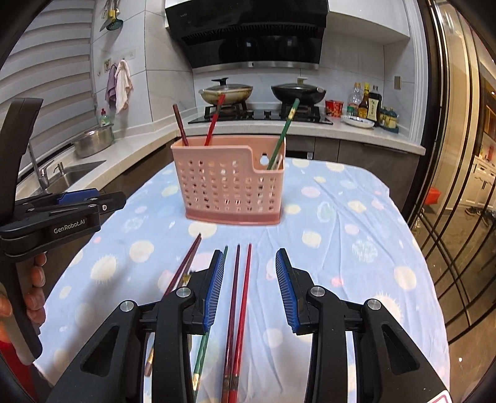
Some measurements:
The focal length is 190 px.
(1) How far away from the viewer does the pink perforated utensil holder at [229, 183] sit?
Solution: The depth is 31 centimetres.
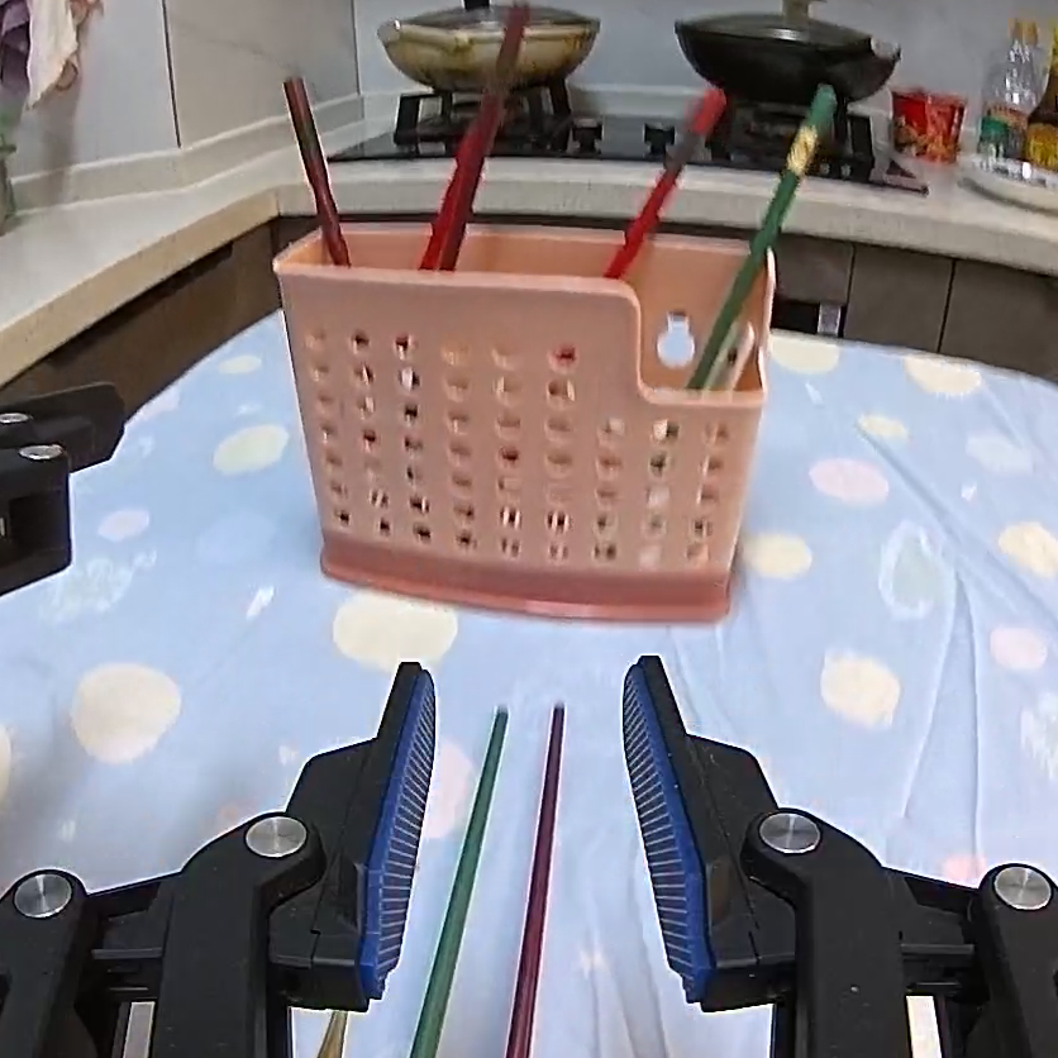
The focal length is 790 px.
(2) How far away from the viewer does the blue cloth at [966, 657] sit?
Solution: The depth is 30 centimetres.
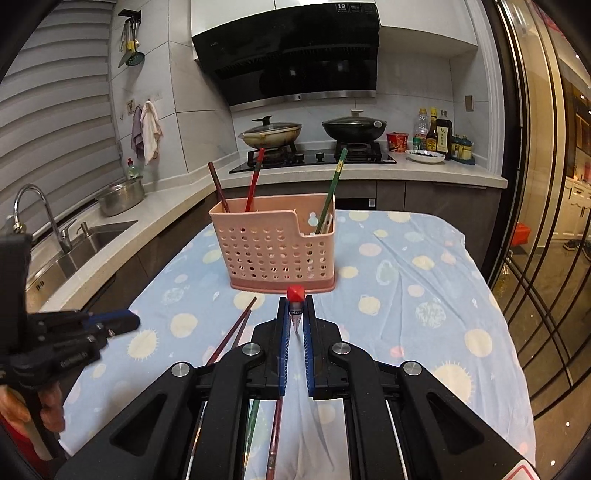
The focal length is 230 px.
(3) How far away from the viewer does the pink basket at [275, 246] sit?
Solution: The depth is 33 centimetres.
